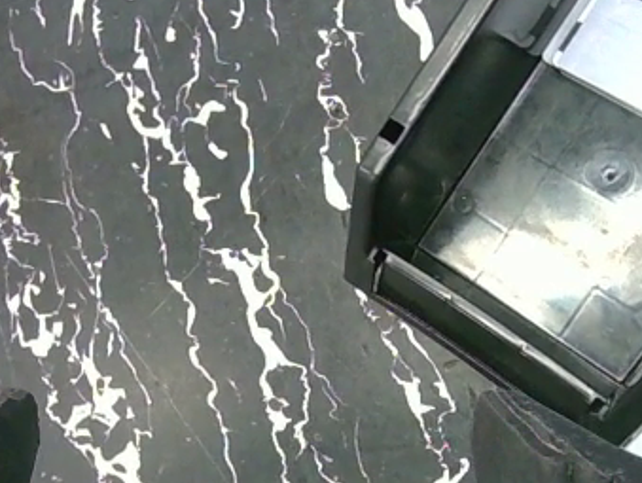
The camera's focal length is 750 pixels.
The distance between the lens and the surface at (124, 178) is 38.5cm.
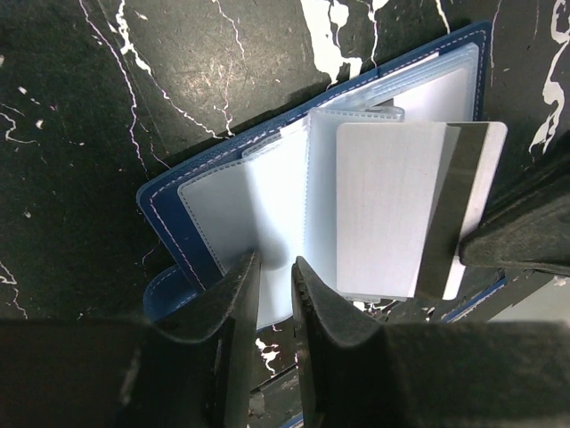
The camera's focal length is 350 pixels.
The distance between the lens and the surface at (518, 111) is 19.5cm.
